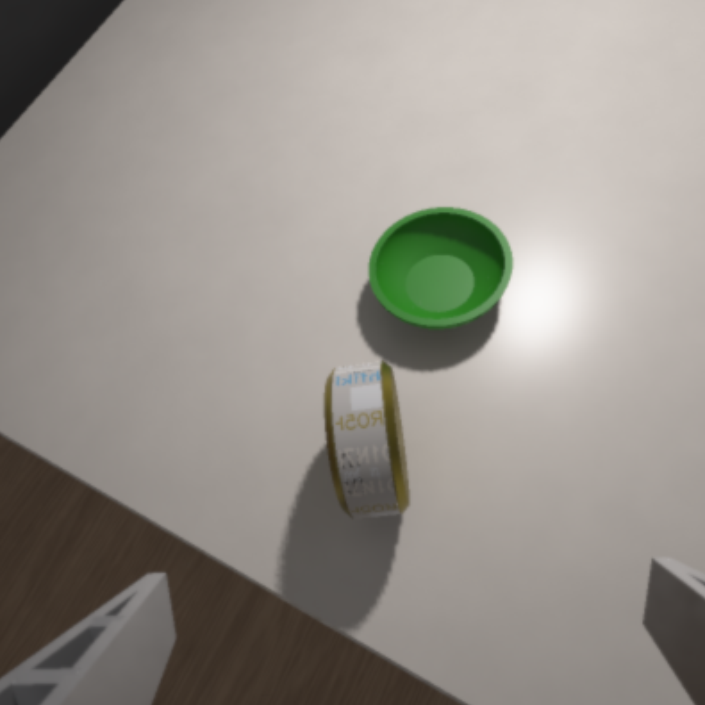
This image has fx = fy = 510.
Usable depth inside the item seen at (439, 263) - 2 centimetres
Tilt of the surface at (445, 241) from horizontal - 36 degrees
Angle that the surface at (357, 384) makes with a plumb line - 66 degrees
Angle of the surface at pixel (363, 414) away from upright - 88 degrees
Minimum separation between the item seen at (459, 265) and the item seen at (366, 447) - 4 centimetres
